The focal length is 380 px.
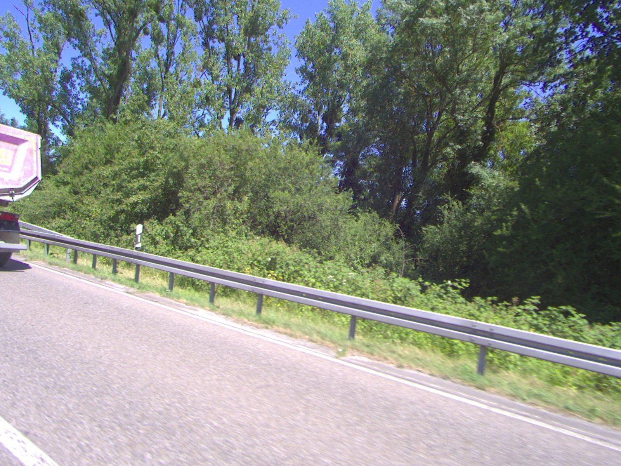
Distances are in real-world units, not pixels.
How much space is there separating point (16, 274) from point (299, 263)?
663cm

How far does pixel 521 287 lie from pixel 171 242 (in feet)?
37.5

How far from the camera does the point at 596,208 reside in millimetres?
9499

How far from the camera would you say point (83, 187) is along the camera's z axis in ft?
62.3

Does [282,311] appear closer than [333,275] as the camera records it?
Yes

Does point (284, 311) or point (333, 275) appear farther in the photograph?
point (333, 275)

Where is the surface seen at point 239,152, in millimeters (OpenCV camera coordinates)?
(-2735, -2981, 14837)

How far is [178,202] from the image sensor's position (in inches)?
572

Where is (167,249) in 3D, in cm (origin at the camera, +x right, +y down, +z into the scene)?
(-471, 55, 1263)

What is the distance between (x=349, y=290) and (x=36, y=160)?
718 cm

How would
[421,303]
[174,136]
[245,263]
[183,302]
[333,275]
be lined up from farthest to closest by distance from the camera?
[174,136] > [245,263] > [333,275] > [421,303] > [183,302]

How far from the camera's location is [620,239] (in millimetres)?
10011

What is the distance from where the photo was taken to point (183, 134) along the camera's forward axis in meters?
14.5

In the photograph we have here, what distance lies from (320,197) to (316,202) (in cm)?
66

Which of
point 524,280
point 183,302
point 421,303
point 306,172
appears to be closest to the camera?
point 183,302

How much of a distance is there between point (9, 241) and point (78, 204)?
375 inches

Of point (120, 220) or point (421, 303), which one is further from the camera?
point (120, 220)

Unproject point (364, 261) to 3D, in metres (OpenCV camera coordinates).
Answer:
(2.51, 1.27, 17.82)

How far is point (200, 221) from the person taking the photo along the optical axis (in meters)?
13.2

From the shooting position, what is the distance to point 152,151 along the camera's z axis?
14.6 metres

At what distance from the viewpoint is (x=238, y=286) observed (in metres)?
7.64

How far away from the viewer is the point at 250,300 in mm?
9589

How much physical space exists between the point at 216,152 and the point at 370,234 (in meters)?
7.82
